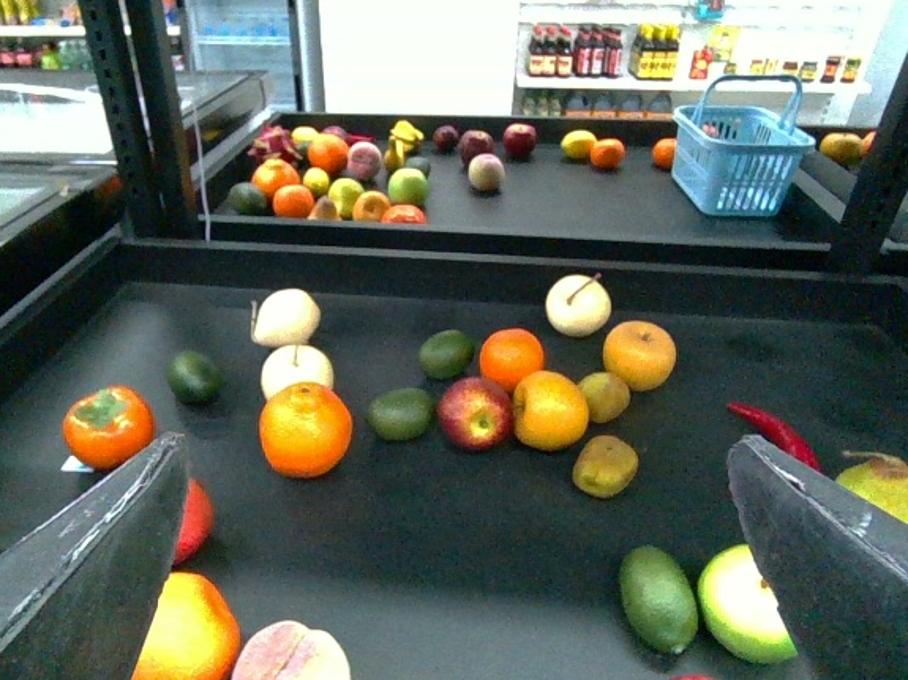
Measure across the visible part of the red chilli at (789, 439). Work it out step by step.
Physical span ≈ 10.9 cm
Edge pixels: (739, 403), (819, 462)
Span in pixels = √((819 - 739)² + (462 - 403)²) = 99 px
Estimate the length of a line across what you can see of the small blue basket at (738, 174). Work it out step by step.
Physical span ≈ 29.9 cm
Edge pixels: (678, 145), (814, 145)
Span in pixels = 814 - 678 = 136 px
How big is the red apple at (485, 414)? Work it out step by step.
Physical span ≈ 8.0 cm
Edge pixels: (438, 414), (512, 414)
Span in pixels = 512 - 438 = 74 px
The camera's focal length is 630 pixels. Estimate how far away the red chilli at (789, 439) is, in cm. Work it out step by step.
Depth = focal length · physical span / span in pixels = 630 · 10.9 / 99 = 69.4 cm
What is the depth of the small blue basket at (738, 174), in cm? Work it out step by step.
Depth = focal length · physical span / span in pixels = 630 · 29.9 / 136 = 138.5 cm
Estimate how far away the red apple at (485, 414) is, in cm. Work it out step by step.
Depth = focal length · physical span / span in pixels = 630 · 8.0 / 74 = 68.1 cm
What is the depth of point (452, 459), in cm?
68.3
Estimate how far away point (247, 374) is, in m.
0.82
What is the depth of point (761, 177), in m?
1.36
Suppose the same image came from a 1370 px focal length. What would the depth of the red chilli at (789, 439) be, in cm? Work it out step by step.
Depth = focal length · physical span / span in pixels = 1370 · 10.9 / 99 = 150.8 cm
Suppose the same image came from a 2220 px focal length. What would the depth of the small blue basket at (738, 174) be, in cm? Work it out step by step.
Depth = focal length · physical span / span in pixels = 2220 · 29.9 / 136 = 488.1 cm
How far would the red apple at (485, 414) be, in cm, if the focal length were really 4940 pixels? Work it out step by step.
Depth = focal length · physical span / span in pixels = 4940 · 8.0 / 74 = 534.1 cm
